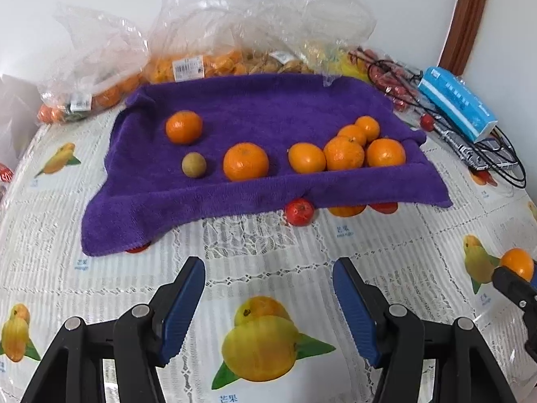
[request] Quick one: is the small red fruit seen at column 298, row 212 under 5.1 cm wide? Reply YES or NO.
[reply] YES
[request] Tell me the distance from the viewpoint to the small red fruit seen at column 298, row 212.
[reply] 20 cm
[request] distance from camera to the purple towel?
[reply] 18 cm
